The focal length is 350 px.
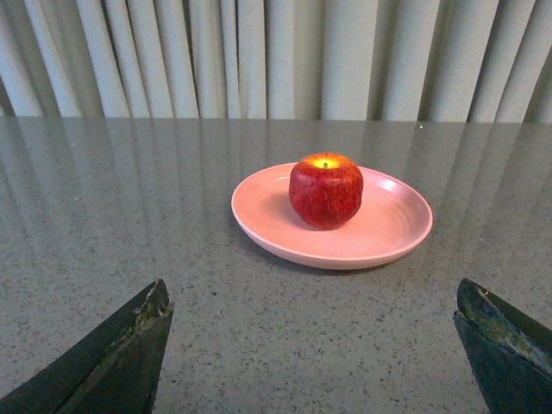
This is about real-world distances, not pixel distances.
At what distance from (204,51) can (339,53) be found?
0.257 metres

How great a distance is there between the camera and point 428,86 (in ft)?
2.347

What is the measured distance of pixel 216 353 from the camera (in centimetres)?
21.9

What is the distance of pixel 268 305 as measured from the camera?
0.839 ft

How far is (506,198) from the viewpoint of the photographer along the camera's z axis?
42.2 centimetres

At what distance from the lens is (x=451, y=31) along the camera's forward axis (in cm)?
64.7

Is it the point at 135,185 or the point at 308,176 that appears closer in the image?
the point at 308,176

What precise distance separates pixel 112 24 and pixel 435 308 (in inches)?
27.32

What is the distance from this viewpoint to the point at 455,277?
28.8 cm

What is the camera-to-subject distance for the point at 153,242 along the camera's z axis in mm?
328

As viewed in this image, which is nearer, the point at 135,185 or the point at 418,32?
the point at 135,185

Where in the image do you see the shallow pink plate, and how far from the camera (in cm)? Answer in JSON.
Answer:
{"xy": [392, 226], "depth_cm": 34.5}

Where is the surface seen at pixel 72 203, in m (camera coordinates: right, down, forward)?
(-0.235, -0.009, 0.396)

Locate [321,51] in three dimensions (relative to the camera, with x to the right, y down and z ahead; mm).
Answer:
(91, -321, 684)

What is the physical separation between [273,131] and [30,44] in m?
0.504

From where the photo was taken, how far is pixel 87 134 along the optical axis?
63.1 centimetres

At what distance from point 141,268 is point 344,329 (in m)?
0.174

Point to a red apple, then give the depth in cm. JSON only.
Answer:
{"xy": [325, 191], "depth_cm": 30.3}

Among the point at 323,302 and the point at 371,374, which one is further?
the point at 323,302
